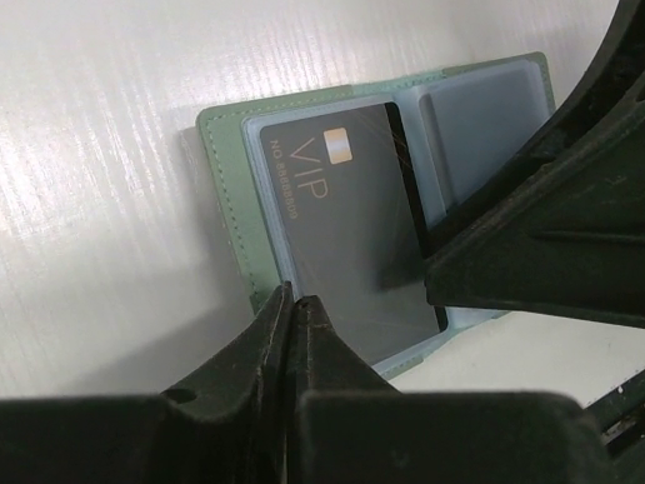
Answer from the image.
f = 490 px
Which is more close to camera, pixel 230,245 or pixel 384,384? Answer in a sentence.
When pixel 230,245 and pixel 384,384 are compared by distance to the camera, the closer is pixel 384,384.
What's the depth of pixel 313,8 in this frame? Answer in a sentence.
Seen from the camera, pixel 313,8 lies at a depth of 173 mm.
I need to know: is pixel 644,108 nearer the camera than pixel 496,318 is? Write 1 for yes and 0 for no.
1
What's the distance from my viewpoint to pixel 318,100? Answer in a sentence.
Pixel 318,100 lies at roughly 163 mm from the camera.
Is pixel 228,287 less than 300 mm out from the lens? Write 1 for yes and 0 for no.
1
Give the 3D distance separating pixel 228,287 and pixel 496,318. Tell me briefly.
Straight-line distance, pixel 228,287 to pixel 496,318: 113 mm.
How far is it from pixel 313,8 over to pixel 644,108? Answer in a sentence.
A string stretched from pixel 313,8 to pixel 644,108 would measure 111 mm.
